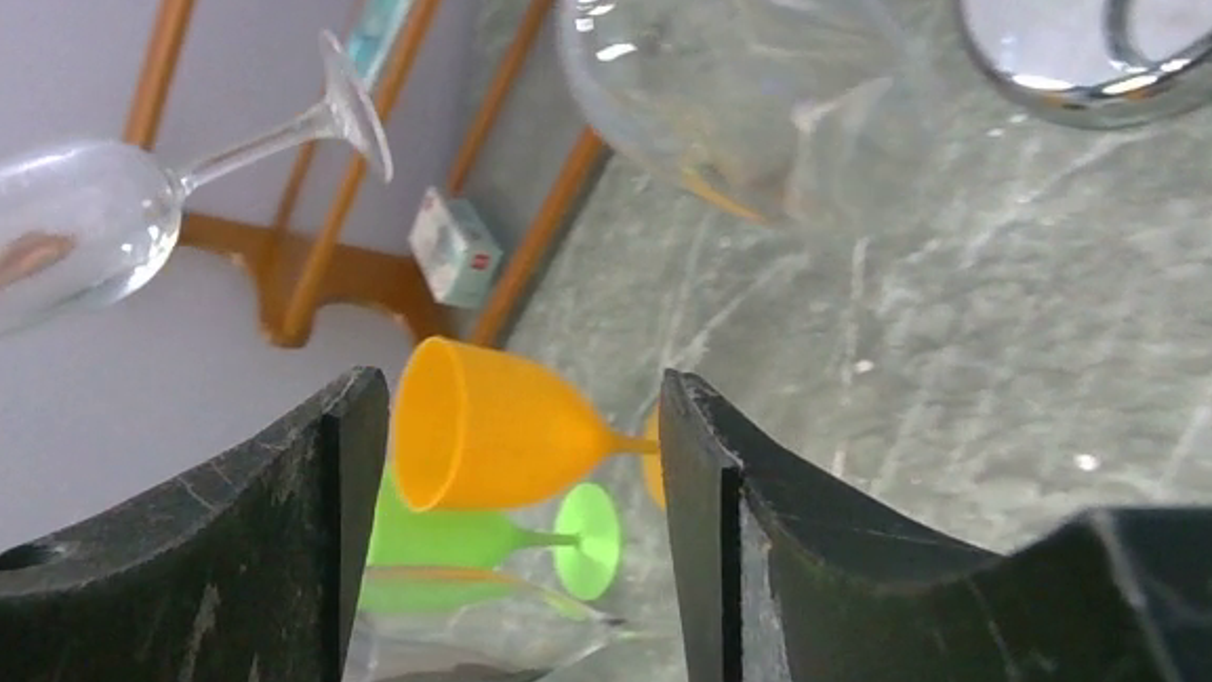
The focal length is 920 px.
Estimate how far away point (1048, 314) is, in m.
0.364
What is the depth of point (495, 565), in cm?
53.8
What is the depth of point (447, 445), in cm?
47.6
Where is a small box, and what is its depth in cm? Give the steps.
Pixel: (459, 253)
Endpoints: (434, 298), (471, 206)
Apparent span = √((471 - 434)² + (298 - 206)²) = 99 px
Physical span ≈ 8.2 cm
Distance from the camera = focal length × physical span / apparent span = 920 × 8.2 / 99 = 76.2 cm
